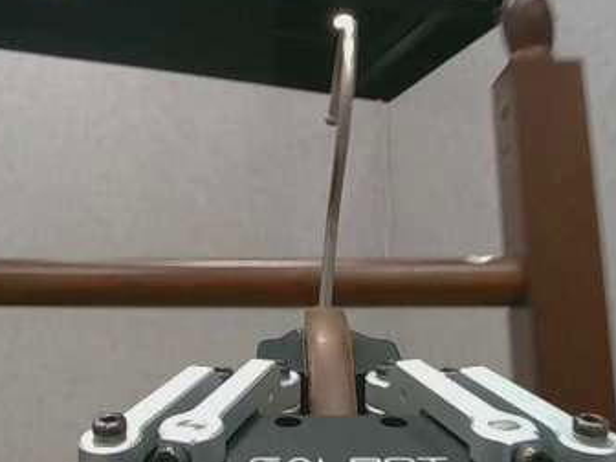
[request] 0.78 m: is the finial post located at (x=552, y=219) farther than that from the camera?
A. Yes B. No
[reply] B
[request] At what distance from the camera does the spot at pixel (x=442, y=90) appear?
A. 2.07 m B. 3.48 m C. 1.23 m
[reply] A
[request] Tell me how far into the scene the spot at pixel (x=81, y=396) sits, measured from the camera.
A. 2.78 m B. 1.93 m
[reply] B
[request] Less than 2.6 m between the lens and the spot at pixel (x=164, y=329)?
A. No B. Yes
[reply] B
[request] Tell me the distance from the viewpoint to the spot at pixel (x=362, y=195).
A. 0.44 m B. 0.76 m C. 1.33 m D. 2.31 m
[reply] D
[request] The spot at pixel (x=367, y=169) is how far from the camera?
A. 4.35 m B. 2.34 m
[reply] B
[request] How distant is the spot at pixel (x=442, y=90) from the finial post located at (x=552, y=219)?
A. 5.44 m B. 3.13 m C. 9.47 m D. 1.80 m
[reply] D
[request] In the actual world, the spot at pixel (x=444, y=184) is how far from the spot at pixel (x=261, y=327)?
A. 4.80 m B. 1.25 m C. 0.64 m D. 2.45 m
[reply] C
